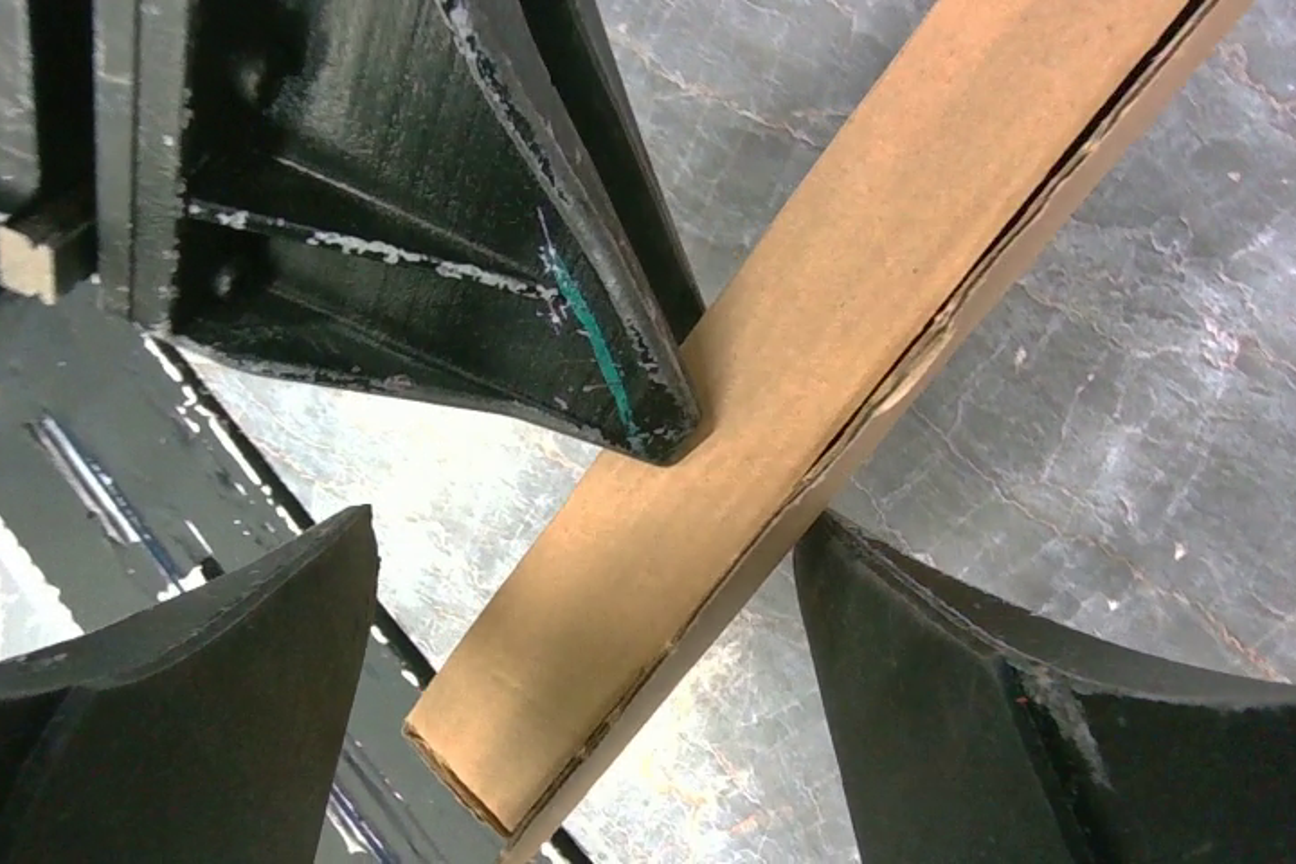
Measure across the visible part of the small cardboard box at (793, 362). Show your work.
Actual size ≈ 3.4 cm
Edges: (720, 300), (881, 436)
Apparent size = √((881 - 720)² + (436 - 300)²) = 211 px
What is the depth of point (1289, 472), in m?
0.22
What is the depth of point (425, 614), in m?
0.30
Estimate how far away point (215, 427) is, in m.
0.32
